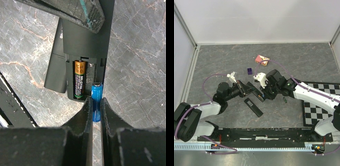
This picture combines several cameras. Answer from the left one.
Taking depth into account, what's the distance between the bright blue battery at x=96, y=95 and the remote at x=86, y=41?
4.6 cm
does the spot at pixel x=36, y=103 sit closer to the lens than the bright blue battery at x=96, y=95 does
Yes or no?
No
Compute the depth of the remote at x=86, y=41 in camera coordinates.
11.8 cm
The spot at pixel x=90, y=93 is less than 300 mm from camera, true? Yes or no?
Yes
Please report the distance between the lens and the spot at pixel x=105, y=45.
12.1 cm
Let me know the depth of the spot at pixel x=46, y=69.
27.2 cm
